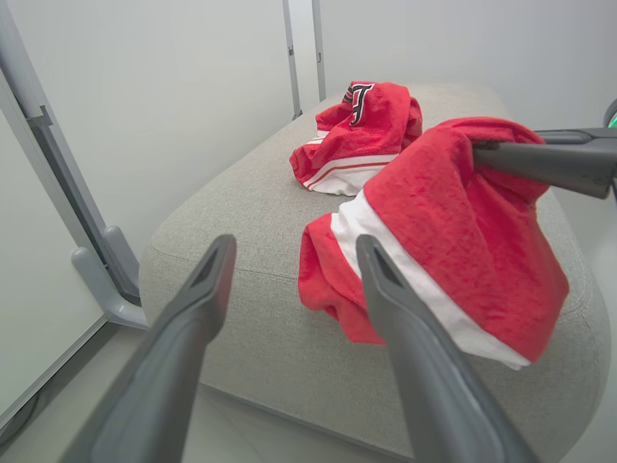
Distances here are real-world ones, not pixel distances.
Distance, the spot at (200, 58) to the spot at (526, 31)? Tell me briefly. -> roughly 101.0 cm
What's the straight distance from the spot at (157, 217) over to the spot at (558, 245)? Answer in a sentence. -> They're about 79.3 cm apart.
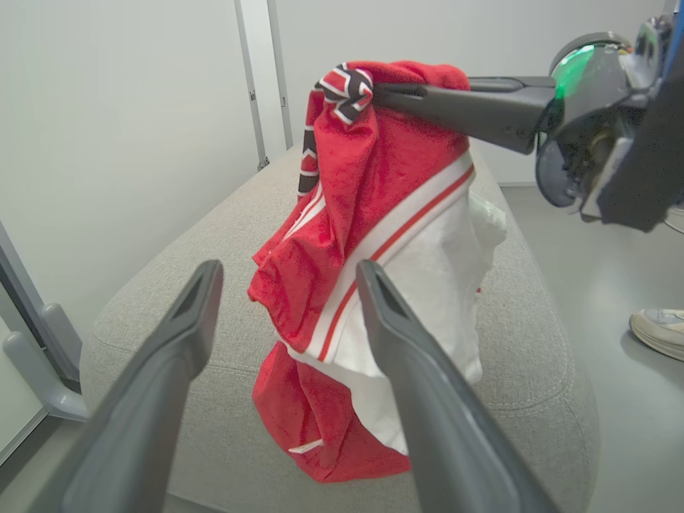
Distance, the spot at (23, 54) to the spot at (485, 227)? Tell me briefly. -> roughly 76.2 cm
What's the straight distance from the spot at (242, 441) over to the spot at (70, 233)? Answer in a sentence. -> They're about 57.5 cm apart.
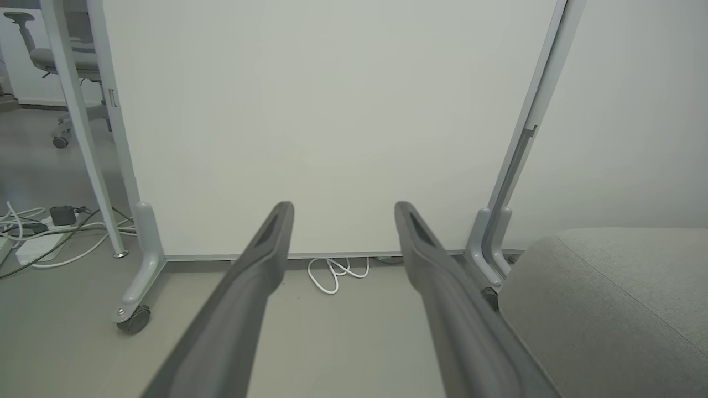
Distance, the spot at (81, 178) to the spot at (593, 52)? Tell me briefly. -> roughly 209.5 cm
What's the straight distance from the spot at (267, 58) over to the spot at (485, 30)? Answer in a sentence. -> They're about 49.8 cm apart.
